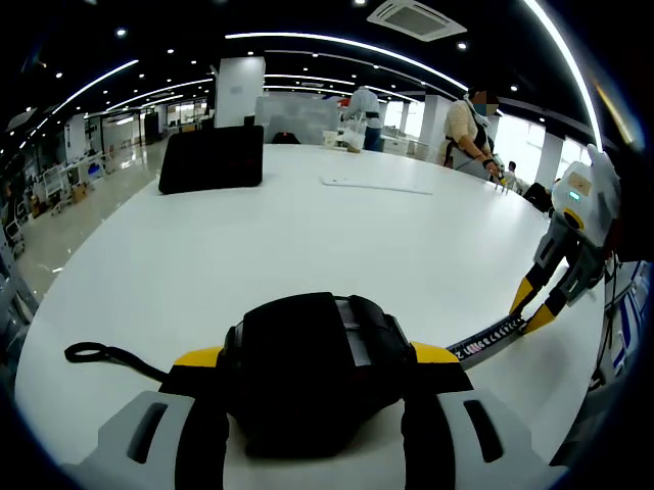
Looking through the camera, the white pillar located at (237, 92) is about 393.6 centimeters away.
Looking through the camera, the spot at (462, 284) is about 22.6 centimeters away.
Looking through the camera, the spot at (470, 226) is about 38.9 centimeters away.
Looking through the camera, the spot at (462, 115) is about 109.3 centimeters away.
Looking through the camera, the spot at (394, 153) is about 333.5 centimeters away.
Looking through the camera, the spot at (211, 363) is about 7.4 centimeters away.
